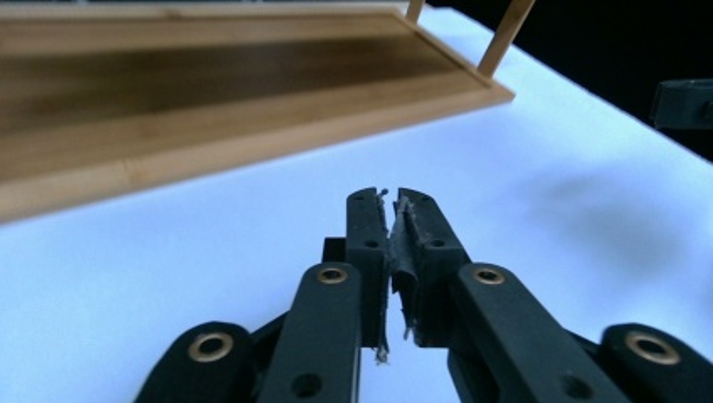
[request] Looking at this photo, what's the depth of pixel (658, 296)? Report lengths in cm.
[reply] 26.2 centimetres
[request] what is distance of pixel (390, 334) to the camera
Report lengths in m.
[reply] 0.192 metres
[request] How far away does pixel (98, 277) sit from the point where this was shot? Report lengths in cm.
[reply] 17.5 centimetres
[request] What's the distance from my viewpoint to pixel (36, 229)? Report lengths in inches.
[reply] 7.2 inches
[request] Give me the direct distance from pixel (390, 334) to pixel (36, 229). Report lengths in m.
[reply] 0.190 metres
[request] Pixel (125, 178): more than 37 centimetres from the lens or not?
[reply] no
